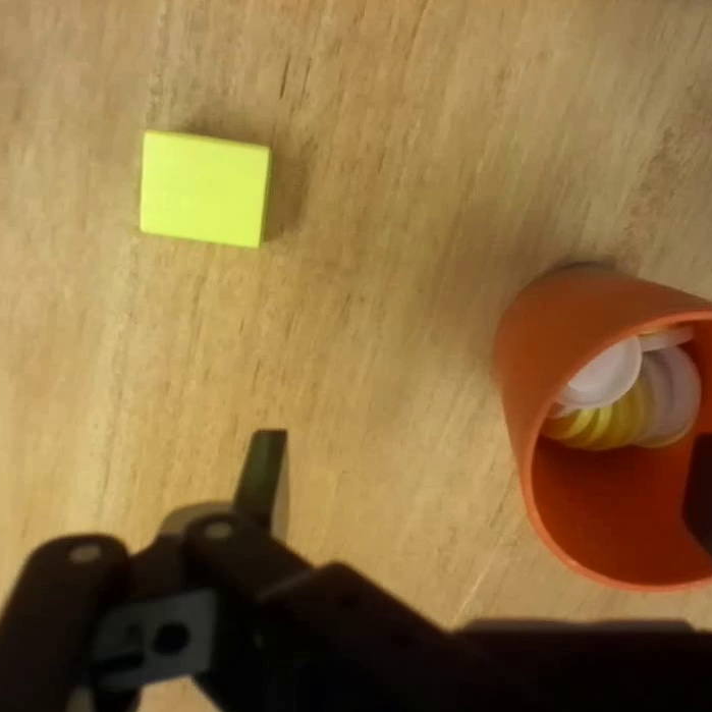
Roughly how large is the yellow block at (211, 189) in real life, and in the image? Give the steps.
Real size ≈ 3.4 cm
Edge pixels: (142, 181), (266, 196)
Size in the image = √((266 − 142)² + (196 − 181)²) = 125 px
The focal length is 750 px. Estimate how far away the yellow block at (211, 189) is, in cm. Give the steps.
Depth = focal length × real size ÷ size in the image = 750 × 3.4 ÷ 125 = 20.4 cm
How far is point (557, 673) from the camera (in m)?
0.086
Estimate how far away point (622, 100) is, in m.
0.228
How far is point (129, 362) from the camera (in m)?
0.257
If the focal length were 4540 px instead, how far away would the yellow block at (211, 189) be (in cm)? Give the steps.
Depth = focal length × real size ÷ size in the image = 4540 × 3.4 ÷ 125 = 123.5 cm
